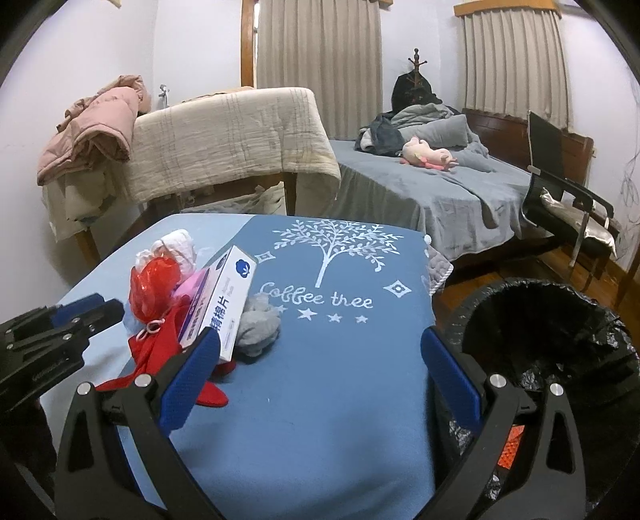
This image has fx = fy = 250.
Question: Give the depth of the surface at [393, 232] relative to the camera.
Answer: About 0.404 m.

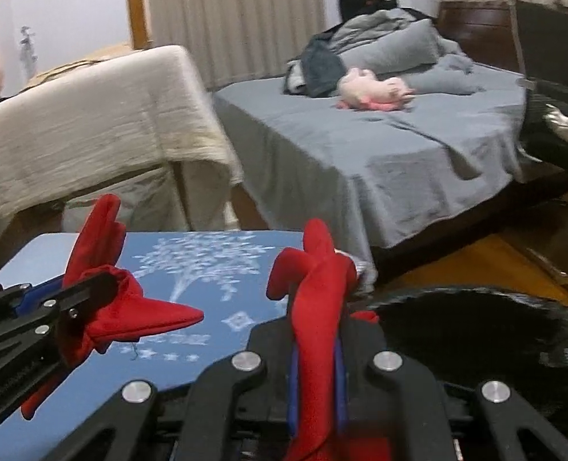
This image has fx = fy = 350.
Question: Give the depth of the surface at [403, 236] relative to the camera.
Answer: About 0.992 m.

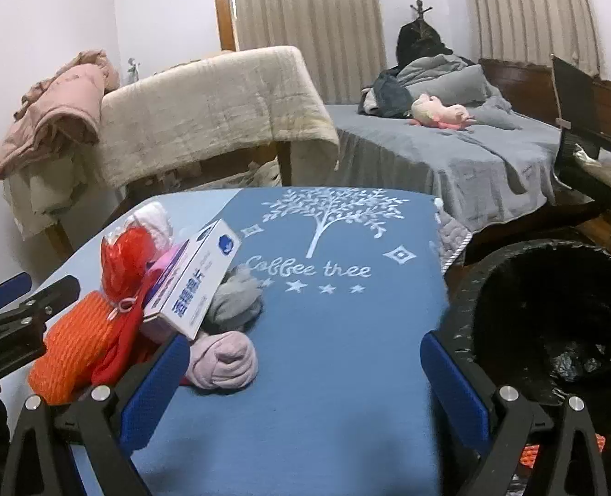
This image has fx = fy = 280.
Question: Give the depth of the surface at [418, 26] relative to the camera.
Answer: About 2.085 m.

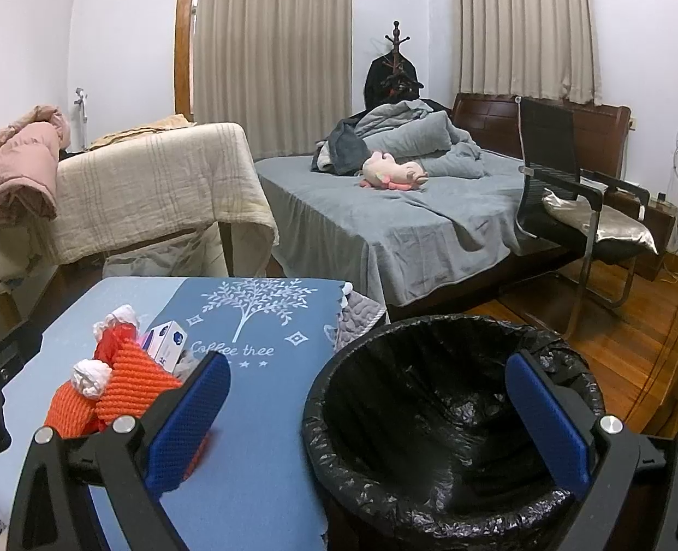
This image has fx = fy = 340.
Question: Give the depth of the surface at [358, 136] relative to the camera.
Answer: About 1.891 m.

